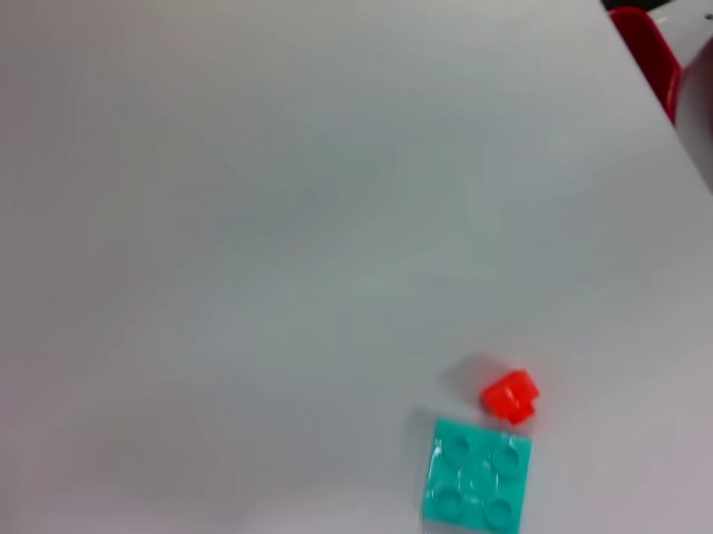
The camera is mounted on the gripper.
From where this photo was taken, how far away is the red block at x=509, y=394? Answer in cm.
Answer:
It's about 21.7 cm away.
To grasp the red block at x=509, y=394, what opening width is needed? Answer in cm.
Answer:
Around 1.7 cm across.
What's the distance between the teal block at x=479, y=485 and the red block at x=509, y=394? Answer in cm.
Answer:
3.0 cm
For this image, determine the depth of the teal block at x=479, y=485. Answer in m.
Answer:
The depth is 0.215 m.
